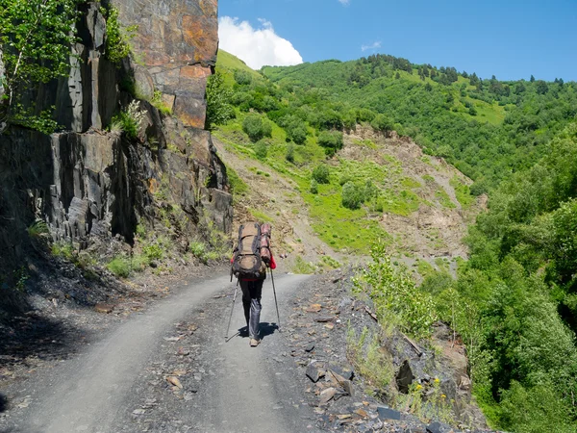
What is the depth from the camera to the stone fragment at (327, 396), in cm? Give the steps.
Edges: (319, 404), (335, 388)
Physical size parallel to the image plane ~ 27.8 cm
Size in pixels = sqrt((335 - 319)**2 + (404 - 388)**2) = 23 px
Focal length ~ 420 px
Distance from the camera = focal length * physical size / size in pixels = 420 * 27.8 / 23 = 507.7 cm
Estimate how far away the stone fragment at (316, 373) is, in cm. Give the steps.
Edges: (305, 373), (325, 373)
Physical size parallel to the image plane ~ 27.2 cm
Size in pixels = 325 - 305 = 20 px
Distance from the camera = focal length * physical size / size in pixels = 420 * 27.2 / 20 = 571.2 cm
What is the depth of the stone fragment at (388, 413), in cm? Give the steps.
Edges: (377, 412), (400, 414)
Physical size parallel to the image plane ~ 27.1 cm
Size in pixels = sqrt((400 - 377)**2 + (414 - 412)**2) = 23 px
Distance from the camera = focal length * physical size / size in pixels = 420 * 27.1 / 23 = 494.9 cm
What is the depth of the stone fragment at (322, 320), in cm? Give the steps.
Edges: (314, 320), (333, 319)
Physical size parallel to the image plane ~ 40.9 cm
Size in pixels = sqrt((333 - 314)**2 + (320 - 319)**2) = 19 px
Distance from the camera = focal length * physical size / size in pixels = 420 * 40.9 / 19 = 904.1 cm
